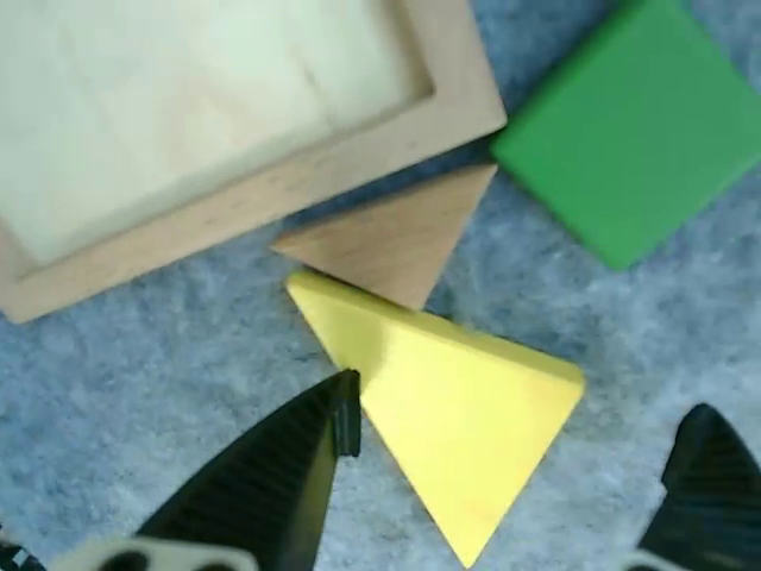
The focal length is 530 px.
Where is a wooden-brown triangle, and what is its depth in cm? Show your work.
Position in the image: (389, 246)
Endpoints: (381, 199), (420, 307)
Span in the image = sqrt((420 - 381)**2 + (307 - 199)**2) = 115 px
Real span ~ 2.4 cm
Distance = focal length * real span / span in the image = 530 * 2.4 / 115 = 11.1 cm
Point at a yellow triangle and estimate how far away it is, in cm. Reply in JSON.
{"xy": [469, 407], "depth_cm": 12.2}
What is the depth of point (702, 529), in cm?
8.0
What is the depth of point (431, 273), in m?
0.109
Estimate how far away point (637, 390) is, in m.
0.125
